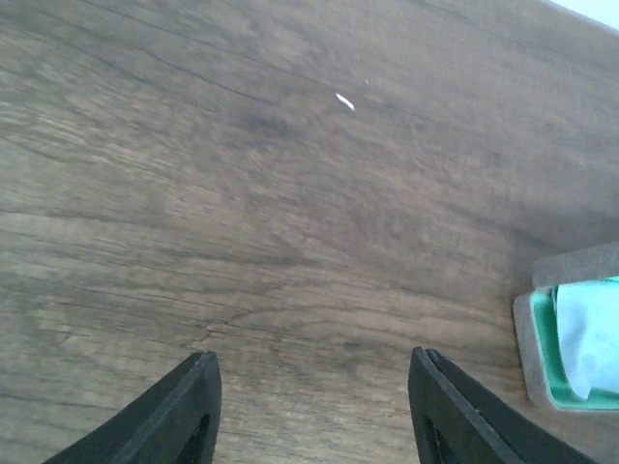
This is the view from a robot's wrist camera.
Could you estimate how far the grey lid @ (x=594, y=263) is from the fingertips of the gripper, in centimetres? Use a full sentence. The Euclidean distance from the gripper fingertips to the grey lid @ (x=594, y=263) is 16.7 cm.
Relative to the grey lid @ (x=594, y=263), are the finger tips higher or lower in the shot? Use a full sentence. In the shot, the finger tips appear lower than the grey lid @ (x=594, y=263).
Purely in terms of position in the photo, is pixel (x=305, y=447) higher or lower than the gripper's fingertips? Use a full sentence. Pixel (x=305, y=447) is lower in the photo.
